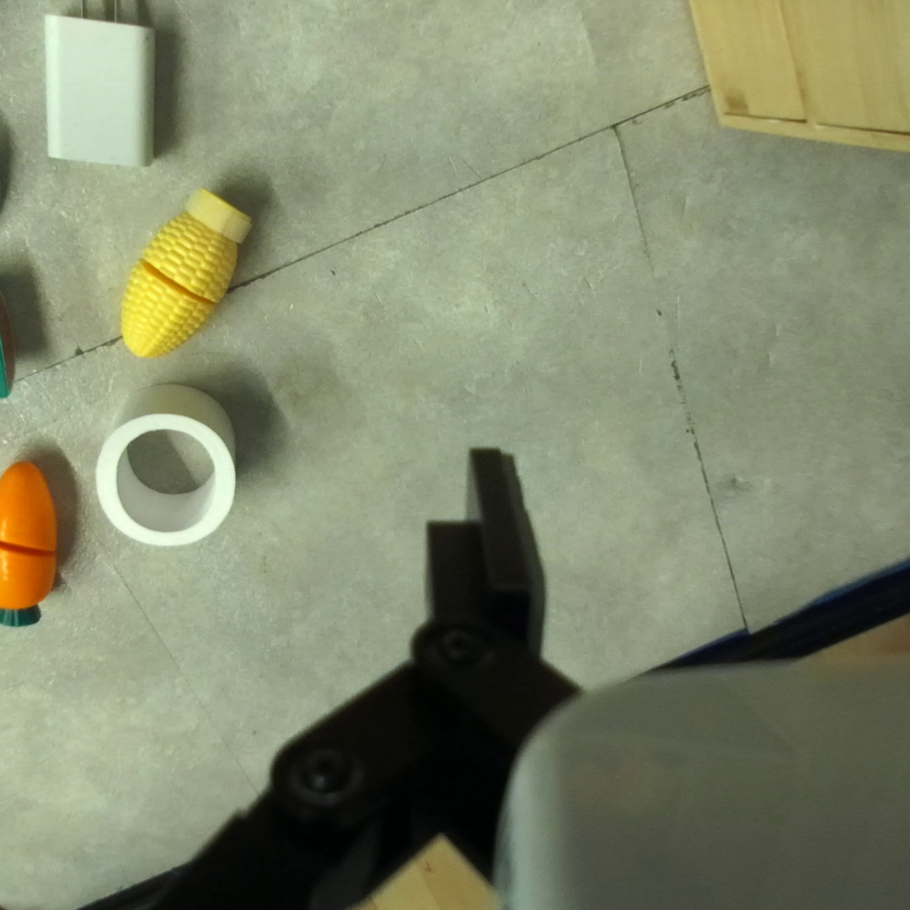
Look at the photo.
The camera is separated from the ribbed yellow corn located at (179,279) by 0.373 m.
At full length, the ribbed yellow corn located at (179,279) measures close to 0.075 m.
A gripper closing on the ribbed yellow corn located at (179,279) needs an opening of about 0.035 m.
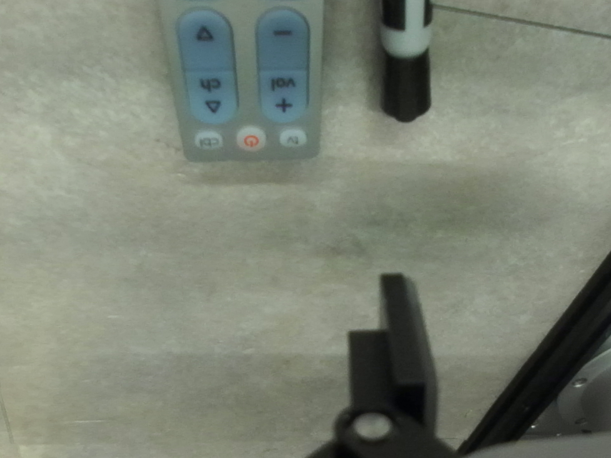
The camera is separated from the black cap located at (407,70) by 0.221 m.
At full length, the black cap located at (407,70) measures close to 0.022 m.
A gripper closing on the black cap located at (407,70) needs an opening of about 0.016 m.
